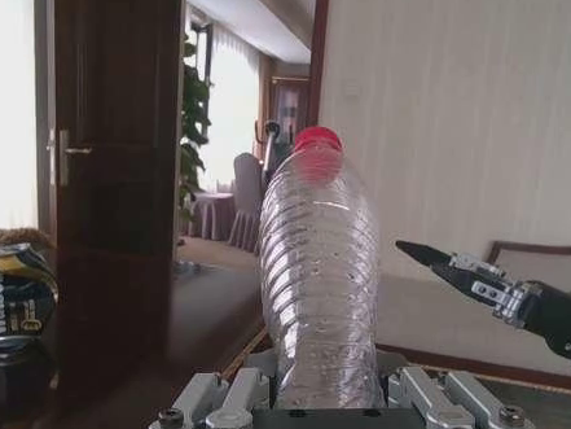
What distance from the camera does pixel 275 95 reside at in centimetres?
486.9

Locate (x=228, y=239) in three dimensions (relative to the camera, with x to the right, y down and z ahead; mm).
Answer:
(-484, 211, 4353)

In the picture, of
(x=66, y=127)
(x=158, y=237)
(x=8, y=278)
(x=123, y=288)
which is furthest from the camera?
(x=158, y=237)

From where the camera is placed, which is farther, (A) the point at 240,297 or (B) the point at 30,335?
(A) the point at 240,297

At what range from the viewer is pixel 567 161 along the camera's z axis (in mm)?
2393

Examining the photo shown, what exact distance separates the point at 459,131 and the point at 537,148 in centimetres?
37.6

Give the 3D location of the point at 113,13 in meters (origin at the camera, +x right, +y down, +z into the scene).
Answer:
(-0.774, -0.901, 2.361)

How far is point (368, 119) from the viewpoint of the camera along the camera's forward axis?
2617 millimetres

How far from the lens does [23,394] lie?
43.4 centimetres

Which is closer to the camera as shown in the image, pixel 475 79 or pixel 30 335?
pixel 30 335

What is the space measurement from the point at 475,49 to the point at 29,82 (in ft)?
6.574

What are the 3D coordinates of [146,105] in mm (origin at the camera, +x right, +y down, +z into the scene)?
(-701, -549, 2634)

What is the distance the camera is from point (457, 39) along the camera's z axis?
246.4 cm

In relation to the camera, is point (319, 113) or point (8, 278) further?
point (319, 113)

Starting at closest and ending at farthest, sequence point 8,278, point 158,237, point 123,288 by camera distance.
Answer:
point 8,278 < point 123,288 < point 158,237

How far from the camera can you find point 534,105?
2406 millimetres

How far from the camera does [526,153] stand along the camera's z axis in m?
2.440

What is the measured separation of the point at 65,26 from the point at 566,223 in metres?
2.408

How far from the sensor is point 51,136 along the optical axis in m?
2.156

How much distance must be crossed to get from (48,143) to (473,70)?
6.401ft

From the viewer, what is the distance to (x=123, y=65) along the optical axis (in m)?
2.454

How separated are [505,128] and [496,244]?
0.563 m

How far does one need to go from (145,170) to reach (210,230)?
1703 mm
